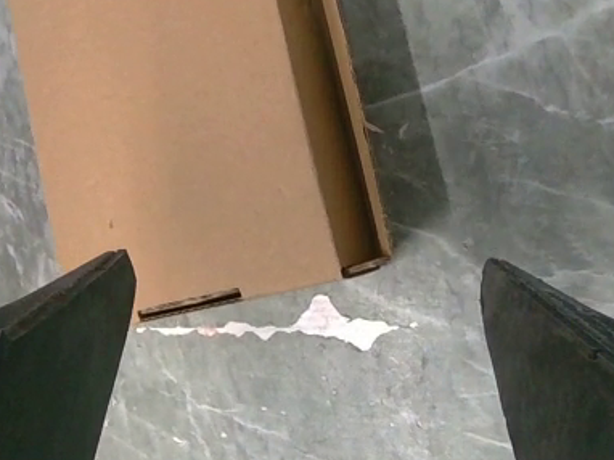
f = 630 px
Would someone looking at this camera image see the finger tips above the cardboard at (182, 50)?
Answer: no
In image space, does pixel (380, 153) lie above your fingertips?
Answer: yes
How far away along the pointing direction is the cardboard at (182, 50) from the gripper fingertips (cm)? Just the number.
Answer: 10.2
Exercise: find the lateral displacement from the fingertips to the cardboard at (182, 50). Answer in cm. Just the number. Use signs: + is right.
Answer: -4.9
